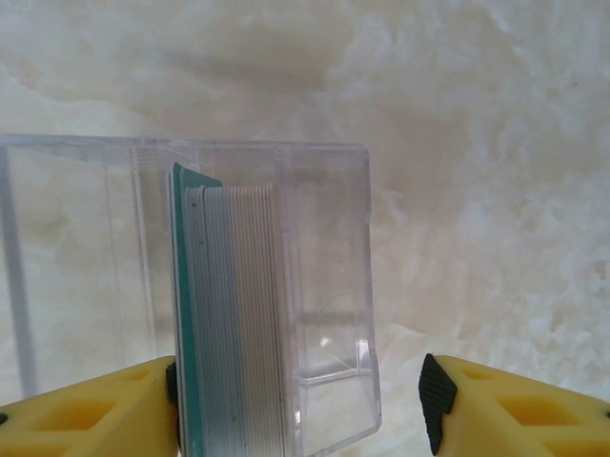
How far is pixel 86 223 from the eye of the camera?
14.1cm

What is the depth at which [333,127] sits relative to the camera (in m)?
0.172

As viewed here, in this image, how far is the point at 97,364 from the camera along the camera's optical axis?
144 millimetres

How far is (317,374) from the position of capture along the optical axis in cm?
17.6

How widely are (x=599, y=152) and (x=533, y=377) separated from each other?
14.5 cm

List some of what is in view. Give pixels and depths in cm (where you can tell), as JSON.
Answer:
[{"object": "cards", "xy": [233, 315], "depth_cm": 8.6}, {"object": "clear box", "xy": [324, 248]}]

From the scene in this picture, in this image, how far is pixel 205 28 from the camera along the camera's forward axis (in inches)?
5.96

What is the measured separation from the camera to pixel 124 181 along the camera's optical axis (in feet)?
0.474

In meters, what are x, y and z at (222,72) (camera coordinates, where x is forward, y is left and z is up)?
(0.155, 0.034, 0.066)

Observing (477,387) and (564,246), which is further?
(564,246)

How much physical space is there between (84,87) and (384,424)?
202 mm

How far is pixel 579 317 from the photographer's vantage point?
0.233 m

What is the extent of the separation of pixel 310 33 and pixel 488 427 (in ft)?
0.533

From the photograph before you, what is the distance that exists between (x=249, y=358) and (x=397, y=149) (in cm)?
13.4

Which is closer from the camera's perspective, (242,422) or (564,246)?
(242,422)

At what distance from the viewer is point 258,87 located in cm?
16.0

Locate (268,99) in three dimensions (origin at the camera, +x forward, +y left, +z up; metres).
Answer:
(0.161, 0.016, 0.057)

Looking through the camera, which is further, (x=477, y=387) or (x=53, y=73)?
(x=53, y=73)
